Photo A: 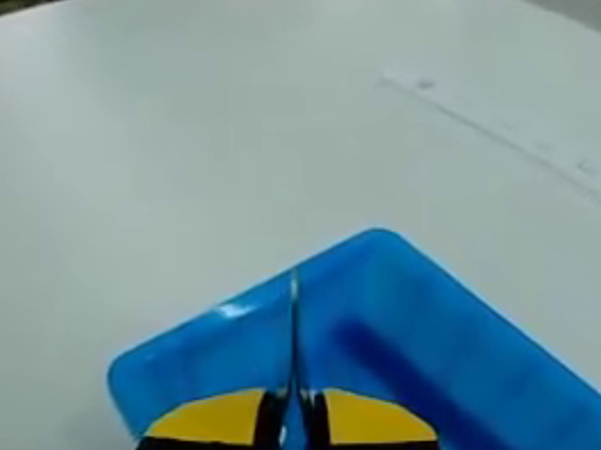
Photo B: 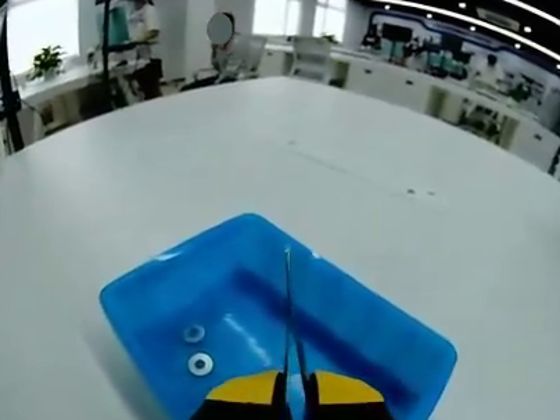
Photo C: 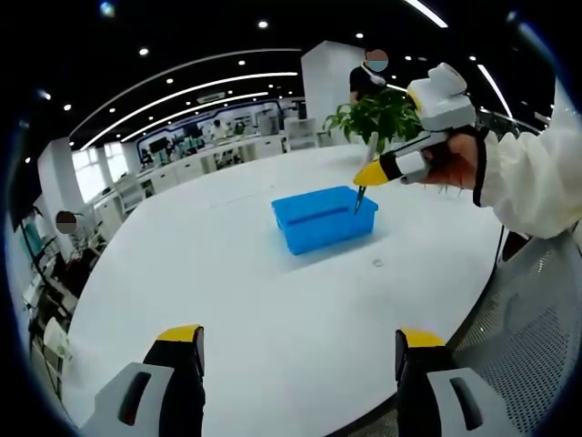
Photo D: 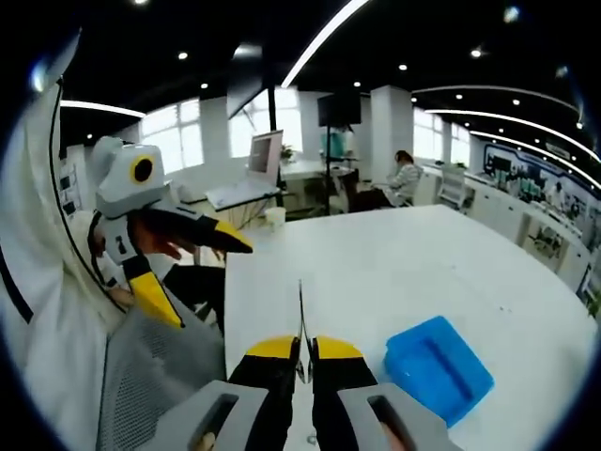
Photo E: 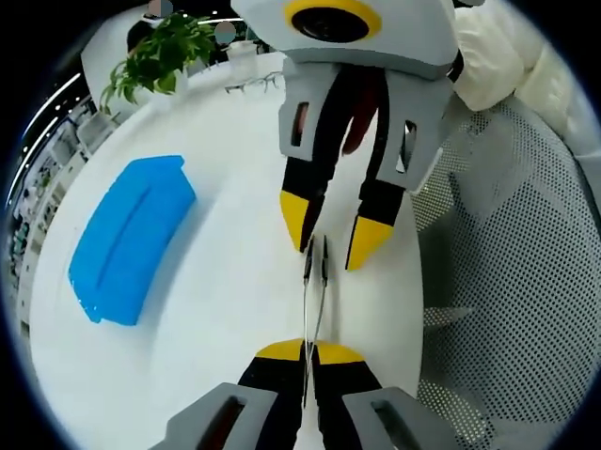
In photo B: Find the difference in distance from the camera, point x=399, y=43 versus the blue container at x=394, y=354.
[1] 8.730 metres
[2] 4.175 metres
2
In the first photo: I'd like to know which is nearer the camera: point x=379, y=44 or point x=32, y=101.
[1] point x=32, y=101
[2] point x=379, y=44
1
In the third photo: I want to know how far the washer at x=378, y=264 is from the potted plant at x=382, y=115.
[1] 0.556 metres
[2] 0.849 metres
1
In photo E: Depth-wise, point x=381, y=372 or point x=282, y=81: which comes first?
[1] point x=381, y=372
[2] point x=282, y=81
1
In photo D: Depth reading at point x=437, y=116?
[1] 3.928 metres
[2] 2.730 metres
1
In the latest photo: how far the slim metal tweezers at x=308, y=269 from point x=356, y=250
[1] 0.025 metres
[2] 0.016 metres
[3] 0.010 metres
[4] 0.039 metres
4
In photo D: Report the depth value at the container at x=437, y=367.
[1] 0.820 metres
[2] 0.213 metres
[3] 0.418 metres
2
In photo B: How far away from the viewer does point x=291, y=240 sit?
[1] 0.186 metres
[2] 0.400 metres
1
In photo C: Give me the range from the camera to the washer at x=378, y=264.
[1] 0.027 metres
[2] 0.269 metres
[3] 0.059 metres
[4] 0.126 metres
2
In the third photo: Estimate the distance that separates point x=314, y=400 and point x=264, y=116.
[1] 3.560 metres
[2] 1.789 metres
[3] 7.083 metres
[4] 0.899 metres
1
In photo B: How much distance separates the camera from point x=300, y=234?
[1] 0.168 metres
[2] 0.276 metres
2
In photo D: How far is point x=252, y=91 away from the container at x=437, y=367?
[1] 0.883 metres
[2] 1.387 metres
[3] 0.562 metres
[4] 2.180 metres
1
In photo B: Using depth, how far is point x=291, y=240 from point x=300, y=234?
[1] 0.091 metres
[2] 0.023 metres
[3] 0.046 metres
1
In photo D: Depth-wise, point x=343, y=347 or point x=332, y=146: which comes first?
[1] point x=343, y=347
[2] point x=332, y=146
1
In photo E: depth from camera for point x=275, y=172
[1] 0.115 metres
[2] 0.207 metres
2
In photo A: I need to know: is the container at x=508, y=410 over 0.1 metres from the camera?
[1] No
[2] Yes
2
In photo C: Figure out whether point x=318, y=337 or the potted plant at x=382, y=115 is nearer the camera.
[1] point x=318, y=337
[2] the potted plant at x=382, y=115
1
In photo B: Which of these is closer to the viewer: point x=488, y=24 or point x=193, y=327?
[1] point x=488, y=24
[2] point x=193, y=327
2
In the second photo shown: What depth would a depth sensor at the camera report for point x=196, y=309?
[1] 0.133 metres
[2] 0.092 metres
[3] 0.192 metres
3
